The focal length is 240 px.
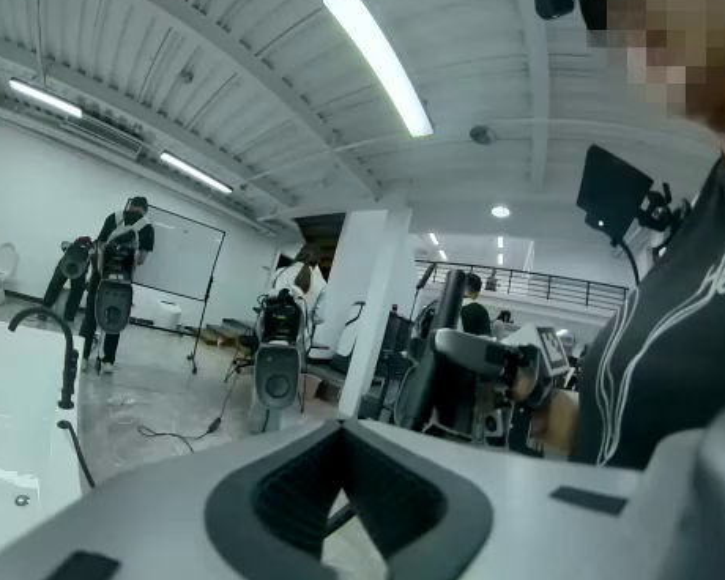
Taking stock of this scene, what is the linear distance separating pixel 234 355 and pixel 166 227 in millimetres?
2025

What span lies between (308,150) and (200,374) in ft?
8.85

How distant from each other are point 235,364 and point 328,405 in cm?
138.2

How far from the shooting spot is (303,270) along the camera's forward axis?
152.7cm

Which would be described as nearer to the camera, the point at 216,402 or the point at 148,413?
the point at 148,413

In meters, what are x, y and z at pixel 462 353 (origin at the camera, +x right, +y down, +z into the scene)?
(0.092, 0.057, 0.208)

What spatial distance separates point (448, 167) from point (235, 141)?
2395mm

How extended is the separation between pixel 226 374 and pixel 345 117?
2.88 m

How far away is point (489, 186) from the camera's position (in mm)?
2205

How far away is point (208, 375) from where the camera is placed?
211.9 centimetres

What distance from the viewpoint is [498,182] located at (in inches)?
85.11

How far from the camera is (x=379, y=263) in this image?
8.475 feet

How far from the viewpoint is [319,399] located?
2.48m

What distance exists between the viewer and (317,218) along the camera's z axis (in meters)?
3.92

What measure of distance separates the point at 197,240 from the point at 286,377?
190.2 centimetres

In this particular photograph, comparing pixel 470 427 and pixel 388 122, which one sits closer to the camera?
pixel 470 427

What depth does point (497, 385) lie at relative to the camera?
0.22 m

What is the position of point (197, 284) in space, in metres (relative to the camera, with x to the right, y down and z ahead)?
(-1.768, -0.080, 2.234)

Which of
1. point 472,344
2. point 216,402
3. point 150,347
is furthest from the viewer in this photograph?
point 150,347

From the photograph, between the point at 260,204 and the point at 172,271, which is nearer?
the point at 172,271

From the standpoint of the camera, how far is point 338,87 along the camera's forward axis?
154.7 cm

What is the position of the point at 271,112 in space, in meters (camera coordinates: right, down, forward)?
(-0.818, -1.700, 1.892)

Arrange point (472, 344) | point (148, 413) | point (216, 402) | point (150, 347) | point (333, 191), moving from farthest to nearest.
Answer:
point (333, 191)
point (150, 347)
point (216, 402)
point (148, 413)
point (472, 344)
